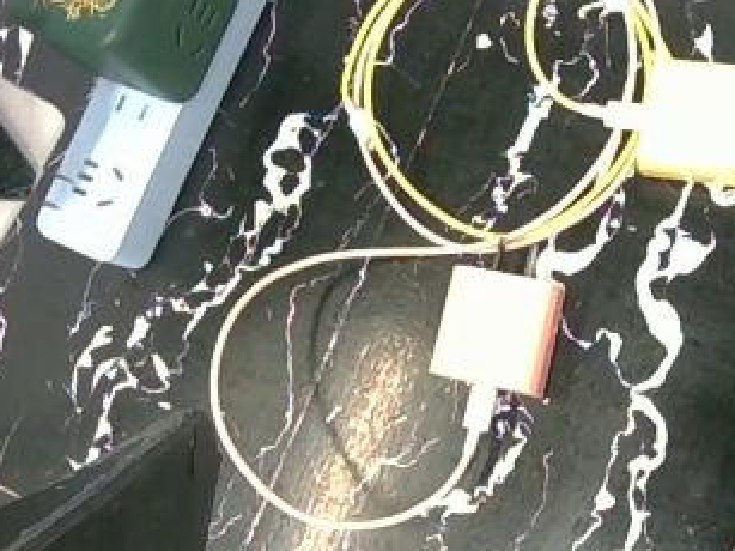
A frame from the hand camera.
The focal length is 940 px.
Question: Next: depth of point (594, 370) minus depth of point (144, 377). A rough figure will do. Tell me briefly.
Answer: Roughly -7 centimeters.

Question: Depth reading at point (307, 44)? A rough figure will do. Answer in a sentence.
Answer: That's 42 centimeters.

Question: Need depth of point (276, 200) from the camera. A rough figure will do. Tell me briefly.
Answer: Maybe 41 centimeters.

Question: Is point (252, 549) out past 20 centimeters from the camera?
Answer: Yes

